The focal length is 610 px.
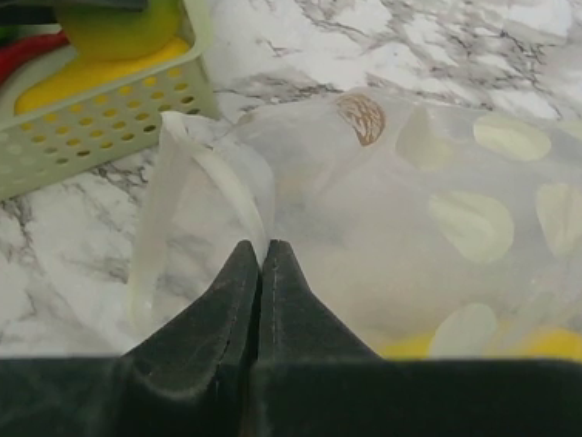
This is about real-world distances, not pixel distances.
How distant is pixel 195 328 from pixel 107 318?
29.1cm

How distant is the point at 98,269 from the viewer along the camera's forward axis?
0.377 metres

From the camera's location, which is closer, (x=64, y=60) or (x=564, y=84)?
(x=564, y=84)

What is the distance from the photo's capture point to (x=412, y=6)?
42.3 centimetres

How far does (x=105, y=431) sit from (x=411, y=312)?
276 millimetres

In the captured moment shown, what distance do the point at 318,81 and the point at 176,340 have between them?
34.1cm

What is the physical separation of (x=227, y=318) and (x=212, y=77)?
0.346 m

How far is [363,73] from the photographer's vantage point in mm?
407

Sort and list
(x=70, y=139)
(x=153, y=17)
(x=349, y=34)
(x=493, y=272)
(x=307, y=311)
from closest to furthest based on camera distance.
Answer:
(x=307, y=311) < (x=493, y=272) < (x=153, y=17) < (x=70, y=139) < (x=349, y=34)

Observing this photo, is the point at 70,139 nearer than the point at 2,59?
Yes

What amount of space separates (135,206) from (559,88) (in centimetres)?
28.4

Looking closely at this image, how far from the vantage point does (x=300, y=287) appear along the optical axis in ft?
0.371

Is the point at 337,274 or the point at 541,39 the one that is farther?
the point at 541,39

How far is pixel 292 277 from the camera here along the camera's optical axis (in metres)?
0.120

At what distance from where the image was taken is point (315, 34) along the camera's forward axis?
0.423 meters

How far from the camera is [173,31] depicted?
13.49 inches

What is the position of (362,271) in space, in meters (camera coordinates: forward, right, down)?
(0.307, 0.036, 0.026)

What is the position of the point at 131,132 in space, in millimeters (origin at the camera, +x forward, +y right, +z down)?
(379, -100, -55)

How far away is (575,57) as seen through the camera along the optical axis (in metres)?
0.393

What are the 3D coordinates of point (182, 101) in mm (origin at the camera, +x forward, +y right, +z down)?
(371, -67, -73)

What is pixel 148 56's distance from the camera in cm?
34.9

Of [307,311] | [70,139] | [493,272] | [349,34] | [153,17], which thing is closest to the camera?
[307,311]
